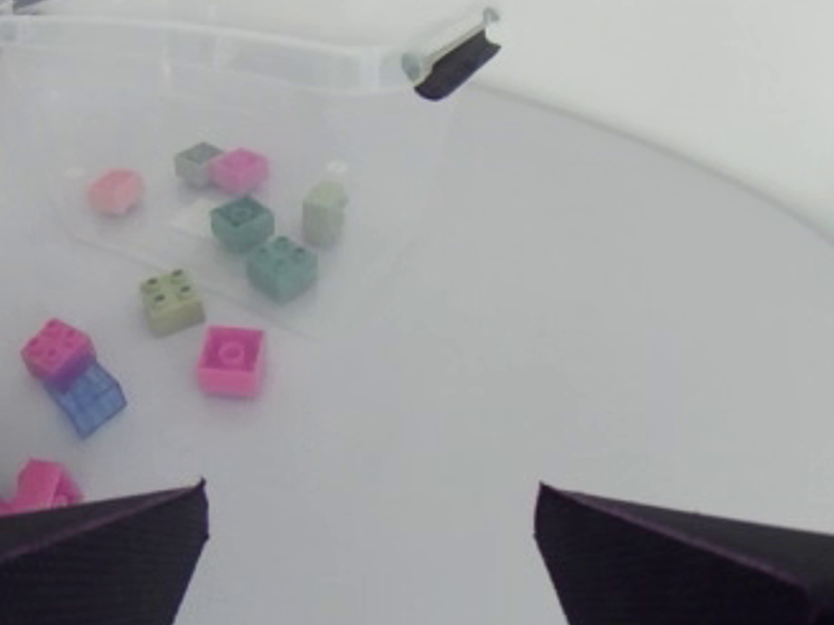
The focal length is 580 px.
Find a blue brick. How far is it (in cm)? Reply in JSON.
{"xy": [92, 397], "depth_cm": 26.4}
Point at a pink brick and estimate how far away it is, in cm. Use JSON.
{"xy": [235, 344], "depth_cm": 29.8}
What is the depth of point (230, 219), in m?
0.307
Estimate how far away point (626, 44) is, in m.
0.523
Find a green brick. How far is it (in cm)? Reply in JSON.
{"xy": [174, 306], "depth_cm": 31.6}
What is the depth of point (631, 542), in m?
0.071
